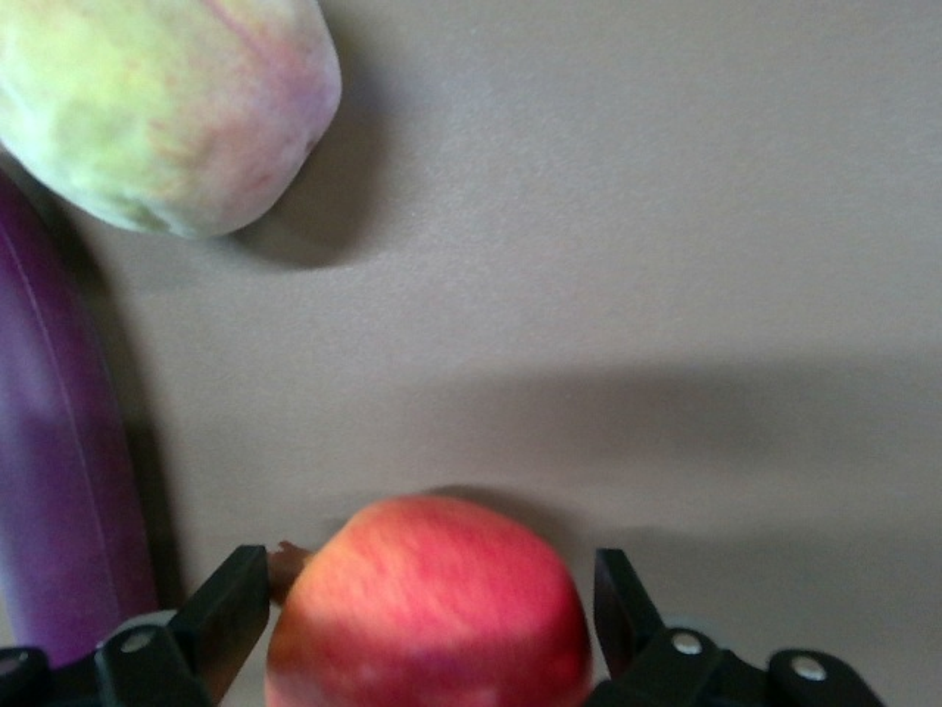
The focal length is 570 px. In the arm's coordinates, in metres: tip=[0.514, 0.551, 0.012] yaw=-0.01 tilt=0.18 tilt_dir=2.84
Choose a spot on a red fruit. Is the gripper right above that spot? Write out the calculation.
Red fruit: at (434, 610)
Going straight down, the gripper lands at: (437, 563)
Error right in the image: about 0.010 m
Error up in the image: about 0.010 m (measured parallel to the ground, though from here the point appears below the landing spot)
Image right, in the arm's axes = (cos(yaw), sin(yaw)) = (cos(-0.01), sin(-0.01)) = (1.000, -0.010)
Image up, in the arm's axes = (-sin(yaw), cos(yaw)) = (0.010, 1.000)
Move = error right * image right + error up * image up = 0.010 * (1.000, -0.010) + 0.010 * (0.010, 1.000) = (0.010, 0.010) m
Goal = tip + move = (0.514, 0.551) + (0.010, 0.010) = (0.524, 0.561) m
Length of the move = sqrt(0.010^2 + 0.010^2) = 0.014 m
Lined up (within 0.02 m)? 0.014 < 0.02, so yes
